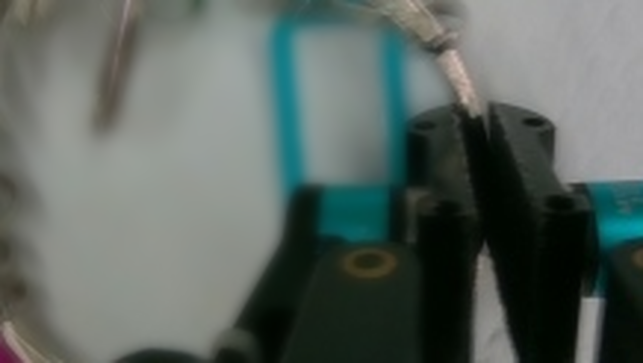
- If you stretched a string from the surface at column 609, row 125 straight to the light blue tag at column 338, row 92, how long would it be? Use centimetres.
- 4.8 cm.
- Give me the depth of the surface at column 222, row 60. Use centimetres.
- 11.2 cm.
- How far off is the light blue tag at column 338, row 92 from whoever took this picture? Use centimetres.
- 11.1 cm.
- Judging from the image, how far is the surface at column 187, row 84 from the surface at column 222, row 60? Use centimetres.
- 0.7 cm.
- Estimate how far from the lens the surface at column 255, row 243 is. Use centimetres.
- 11.6 cm.
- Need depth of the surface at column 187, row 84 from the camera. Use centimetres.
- 11.3 cm.
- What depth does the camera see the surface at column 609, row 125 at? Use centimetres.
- 10.7 cm.
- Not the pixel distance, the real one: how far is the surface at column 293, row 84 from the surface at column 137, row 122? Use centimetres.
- 2.8 cm.
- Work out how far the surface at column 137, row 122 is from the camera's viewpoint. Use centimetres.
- 11.5 cm.
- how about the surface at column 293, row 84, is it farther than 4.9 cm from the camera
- Yep.
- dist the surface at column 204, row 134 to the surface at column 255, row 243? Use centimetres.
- 2.1 cm.
